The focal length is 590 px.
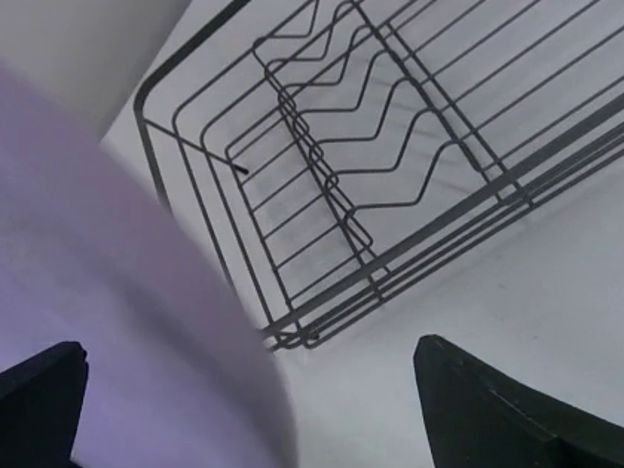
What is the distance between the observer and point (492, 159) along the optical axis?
40.5 centimetres

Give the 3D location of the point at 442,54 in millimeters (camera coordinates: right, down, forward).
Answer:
(96, -133, 454)

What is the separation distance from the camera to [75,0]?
652mm

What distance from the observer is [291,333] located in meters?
0.42

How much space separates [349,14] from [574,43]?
0.640 ft

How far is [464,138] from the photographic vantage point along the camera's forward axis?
1.377 feet

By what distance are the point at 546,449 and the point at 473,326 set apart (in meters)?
0.30

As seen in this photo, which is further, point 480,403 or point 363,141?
point 363,141

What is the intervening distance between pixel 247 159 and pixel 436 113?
0.17m

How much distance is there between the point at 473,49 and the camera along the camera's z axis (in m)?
0.44

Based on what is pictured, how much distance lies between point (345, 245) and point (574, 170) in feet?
0.52

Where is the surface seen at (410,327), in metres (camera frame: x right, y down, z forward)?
(0.065, 0.062, 0.390)

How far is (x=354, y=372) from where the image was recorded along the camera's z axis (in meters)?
0.40

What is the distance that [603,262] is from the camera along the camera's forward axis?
1.145ft

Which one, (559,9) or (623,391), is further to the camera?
(559,9)

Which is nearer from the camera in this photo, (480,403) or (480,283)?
(480,403)

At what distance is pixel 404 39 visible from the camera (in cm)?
47.7

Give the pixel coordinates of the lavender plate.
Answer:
(15, 300)

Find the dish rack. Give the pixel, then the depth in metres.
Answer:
(387, 137), 0.456 metres
